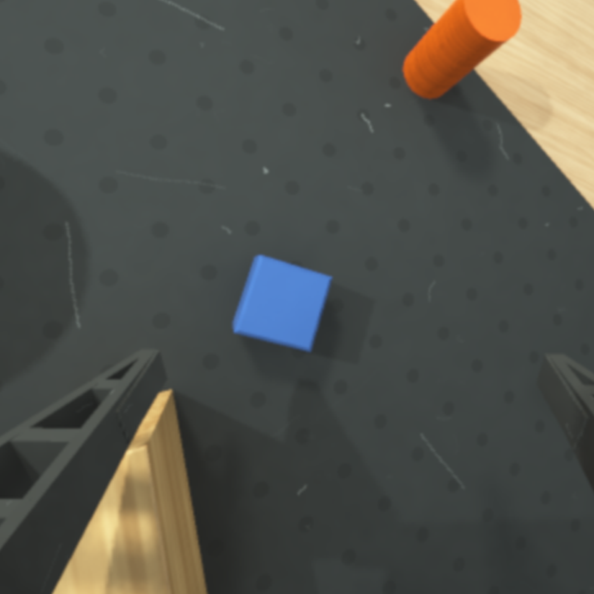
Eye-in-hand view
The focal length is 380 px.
| depth order the spot at (x=315, y=462) vs the cylinder at pixel (x=463, y=36) - farther | the spot at (x=315, y=462) |
| the spot at (x=331, y=223) compared to the block at pixel (x=282, y=303), nearer | the block at pixel (x=282, y=303) |
| camera range to the spot at (x=373, y=589) | 203 millimetres |
